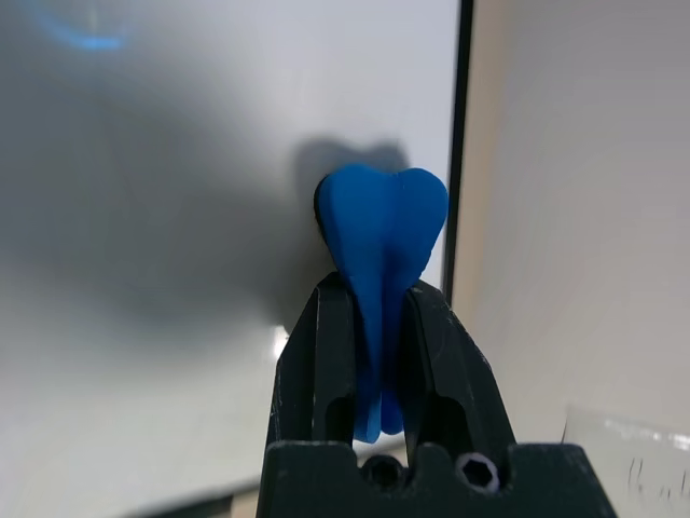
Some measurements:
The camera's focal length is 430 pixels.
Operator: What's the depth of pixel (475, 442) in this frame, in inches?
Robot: 2.8 in.
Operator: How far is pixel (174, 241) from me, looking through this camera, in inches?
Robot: 4.1 in.
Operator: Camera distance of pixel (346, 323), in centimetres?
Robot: 9.4 cm.
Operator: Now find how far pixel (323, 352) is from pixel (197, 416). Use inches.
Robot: 2.4 in.
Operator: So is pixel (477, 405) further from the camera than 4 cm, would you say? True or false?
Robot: True.
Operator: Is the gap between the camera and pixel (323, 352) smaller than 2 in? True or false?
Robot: False.
